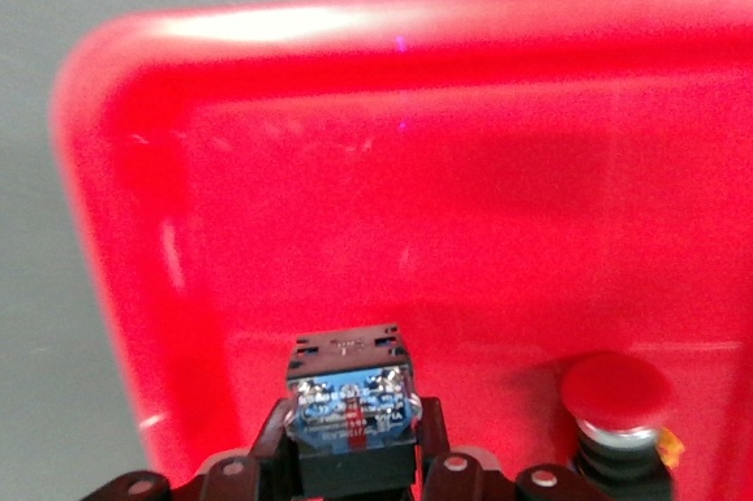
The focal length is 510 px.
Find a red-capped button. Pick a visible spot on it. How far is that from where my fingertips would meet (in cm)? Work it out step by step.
Where the fingertips would meet: at (359, 448), depth ~ 16.4 cm
Red-capped button: at (611, 389), depth ~ 18.3 cm
Ahead = object depth - fingertip depth = 18.3 - 16.4 = 1.9 cm
Right of the fingertips ~ 9.1 cm
Down from the fingertips ~ -1.4 cm
Distance = sqrt(ahead**2 + right**2 + down**2) = sqrt(1.9**2 + 9.1**2 + (-1.4)**2) = 9.4 cm
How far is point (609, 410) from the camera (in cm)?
17.7
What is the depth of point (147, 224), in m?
0.168
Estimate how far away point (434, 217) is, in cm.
17.8
